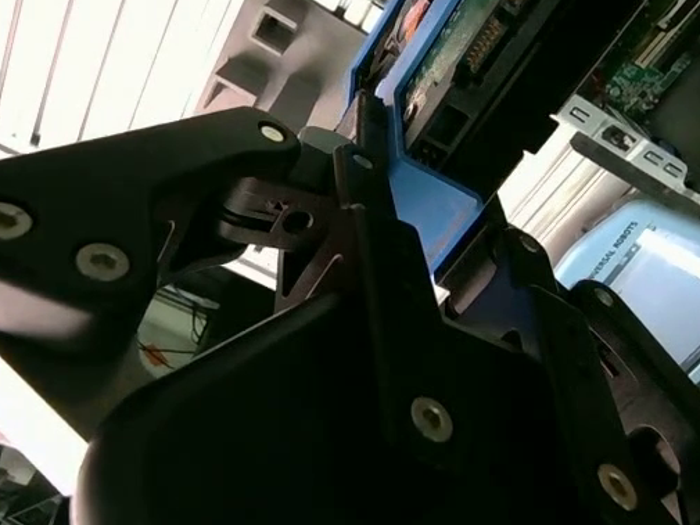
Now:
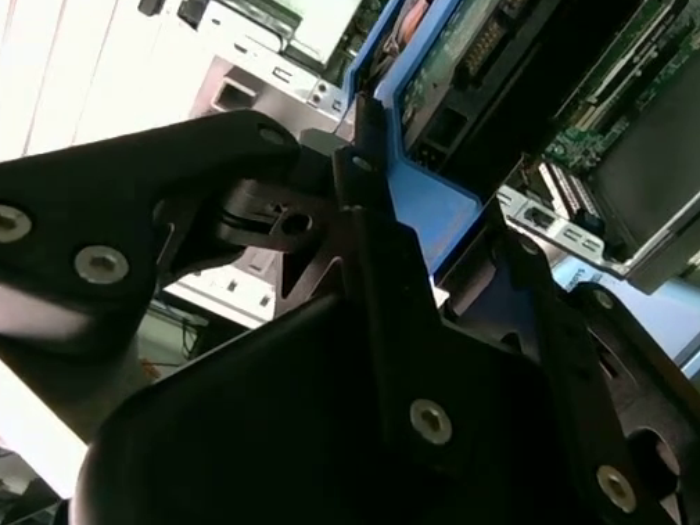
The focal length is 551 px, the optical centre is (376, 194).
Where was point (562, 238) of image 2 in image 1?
[641, 162]
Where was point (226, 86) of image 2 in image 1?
[265, 17]
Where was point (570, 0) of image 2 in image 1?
moved
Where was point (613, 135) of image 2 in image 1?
[672, 74]
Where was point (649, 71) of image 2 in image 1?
out of view
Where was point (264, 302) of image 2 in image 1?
hidden
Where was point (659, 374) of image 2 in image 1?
on the gripper
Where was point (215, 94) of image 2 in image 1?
[253, 27]
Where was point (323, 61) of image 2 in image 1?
out of view
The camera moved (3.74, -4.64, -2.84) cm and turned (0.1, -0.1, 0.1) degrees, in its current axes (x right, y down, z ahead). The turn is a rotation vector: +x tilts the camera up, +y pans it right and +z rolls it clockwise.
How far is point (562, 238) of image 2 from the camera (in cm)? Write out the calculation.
Same point in image 1: (641, 162)
Lens distortion: small
Corrected for the turn = (641, 162) rotated by (-0.1, 0.1, -0.1) degrees = (642, 162)
Shift in x = 642 − 562 = 80 px
Pixels from centre = 642 − 376 = 266 px
Depth = (focal length × move right − pixels from centre × move ahead) / shift = (551 × 3.74 − 266 × (-2.84)) / 80 = (2060.74 − (-755.44)) / 80 = 2816.18 / 80 = 35.2 cm
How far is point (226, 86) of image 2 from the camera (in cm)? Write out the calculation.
Same point in image 1: (265, 17)
Lens distortion: small
Corrected for the turn = (265, 17) rotated by (-0.1, 0.1, -0.1) degrees = (266, 18)
Shift in y = 18 − 86 = -68 px
Pixels from centre = 18 − 194 = -176 px
Depth = (focal length × move down − pixels from centre × move ahead) / shift = (551 × (-4.64) − (-176) × (-2.84)) / (-68) = (-2556.64 − 499.84) / (-68) = -3056.48 / (-68) = 44.9 cm
